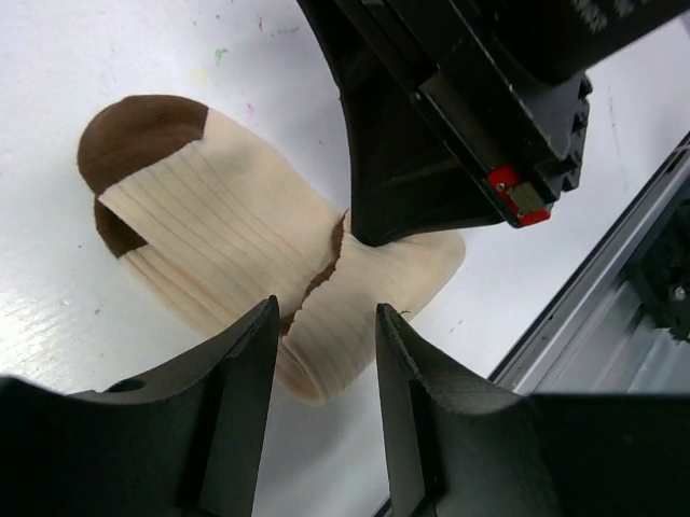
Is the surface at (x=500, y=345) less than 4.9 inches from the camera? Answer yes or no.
no

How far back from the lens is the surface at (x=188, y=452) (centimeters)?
around 6.6 centimeters

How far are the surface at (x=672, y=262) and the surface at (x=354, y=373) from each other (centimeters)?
around 29.0 centimeters

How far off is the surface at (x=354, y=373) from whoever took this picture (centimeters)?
around 16.9 centimeters

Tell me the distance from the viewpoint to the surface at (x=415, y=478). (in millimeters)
around 66 millimeters

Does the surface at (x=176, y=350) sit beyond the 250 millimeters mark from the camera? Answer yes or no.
no

